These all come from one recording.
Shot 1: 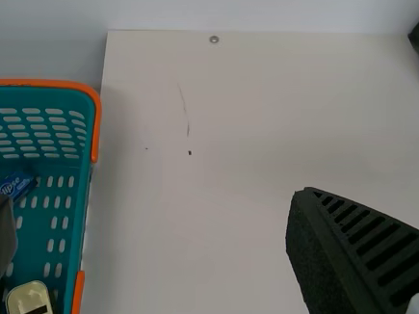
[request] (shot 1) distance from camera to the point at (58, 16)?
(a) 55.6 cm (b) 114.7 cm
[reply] (a) 55.6 cm
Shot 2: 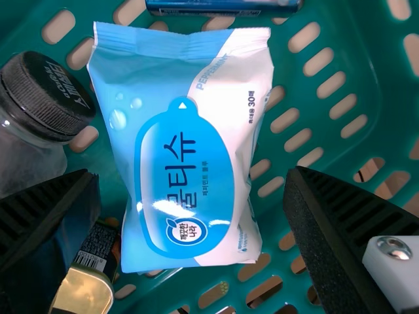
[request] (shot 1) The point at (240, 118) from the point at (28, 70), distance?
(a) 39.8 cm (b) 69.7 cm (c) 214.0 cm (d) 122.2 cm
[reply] (a) 39.8 cm
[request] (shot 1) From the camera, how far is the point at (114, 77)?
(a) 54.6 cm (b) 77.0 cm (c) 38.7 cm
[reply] (a) 54.6 cm
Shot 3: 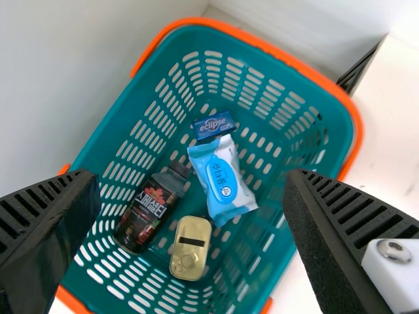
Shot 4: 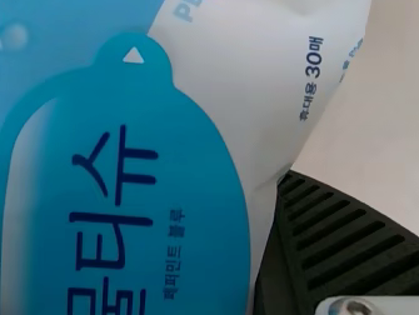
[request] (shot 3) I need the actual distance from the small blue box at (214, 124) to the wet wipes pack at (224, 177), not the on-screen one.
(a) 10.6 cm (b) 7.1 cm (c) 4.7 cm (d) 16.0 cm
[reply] (a) 10.6 cm
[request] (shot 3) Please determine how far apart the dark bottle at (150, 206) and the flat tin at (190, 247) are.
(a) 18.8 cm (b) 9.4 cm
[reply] (b) 9.4 cm
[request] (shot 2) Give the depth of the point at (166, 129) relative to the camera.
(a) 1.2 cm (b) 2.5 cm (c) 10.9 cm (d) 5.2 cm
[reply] (c) 10.9 cm
